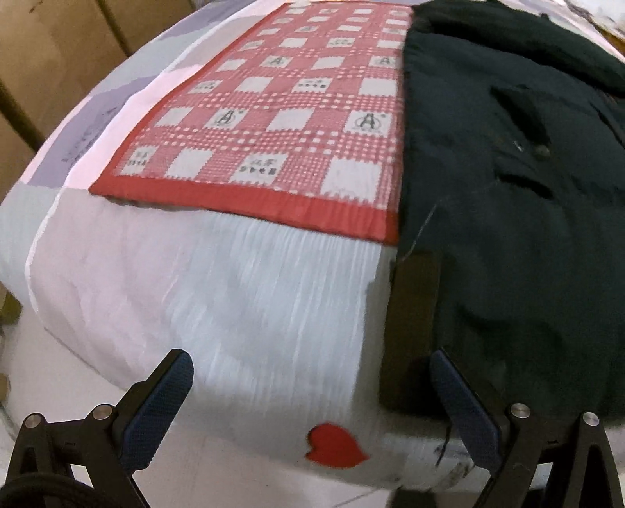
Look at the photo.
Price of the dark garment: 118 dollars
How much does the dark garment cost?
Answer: The dark garment costs 118 dollars.
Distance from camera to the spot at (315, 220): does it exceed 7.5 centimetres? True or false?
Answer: True
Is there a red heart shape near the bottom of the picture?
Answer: Yes, there is a red heart shape near the bottom.
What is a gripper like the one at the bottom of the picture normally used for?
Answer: It is normally used for grasping and moving objects.
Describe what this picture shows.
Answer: A red-and-white checked cloth and a dark garment lie side by side on a pale, patterned bed cover, with two gripper fingers in the foreground.
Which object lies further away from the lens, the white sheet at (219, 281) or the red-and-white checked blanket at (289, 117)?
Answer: red-and-white checked blanket
